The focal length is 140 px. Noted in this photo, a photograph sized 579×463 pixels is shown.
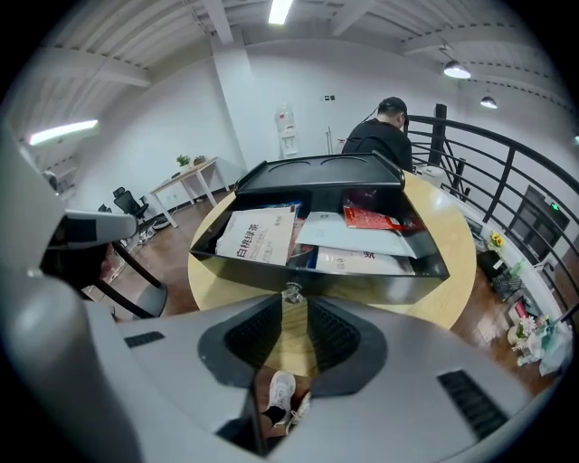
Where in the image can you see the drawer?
(362,284)

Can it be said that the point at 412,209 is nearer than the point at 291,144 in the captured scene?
Yes

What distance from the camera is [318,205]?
186 mm

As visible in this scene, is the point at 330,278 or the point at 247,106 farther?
the point at 247,106

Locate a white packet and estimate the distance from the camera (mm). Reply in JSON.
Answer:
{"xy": [257, 236], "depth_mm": 150}

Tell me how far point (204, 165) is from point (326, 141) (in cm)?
228.0

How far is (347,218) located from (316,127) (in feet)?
9.495

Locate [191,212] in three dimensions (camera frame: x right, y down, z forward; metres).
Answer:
(-1.932, -0.325, 2.318)

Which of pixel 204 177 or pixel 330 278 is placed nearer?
pixel 330 278

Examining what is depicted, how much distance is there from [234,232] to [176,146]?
3.249 meters

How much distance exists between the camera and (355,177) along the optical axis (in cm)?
16.1

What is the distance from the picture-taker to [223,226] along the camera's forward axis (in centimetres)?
17.7

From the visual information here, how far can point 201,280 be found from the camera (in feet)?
0.548

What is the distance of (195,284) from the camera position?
6.41 inches

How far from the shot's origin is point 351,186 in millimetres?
156

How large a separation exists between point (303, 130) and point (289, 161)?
8.710 ft

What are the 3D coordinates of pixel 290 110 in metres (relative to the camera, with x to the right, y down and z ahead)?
(0.004, -1.990, 1.866)

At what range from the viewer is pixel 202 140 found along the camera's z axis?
2050mm

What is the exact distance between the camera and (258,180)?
0.712 ft
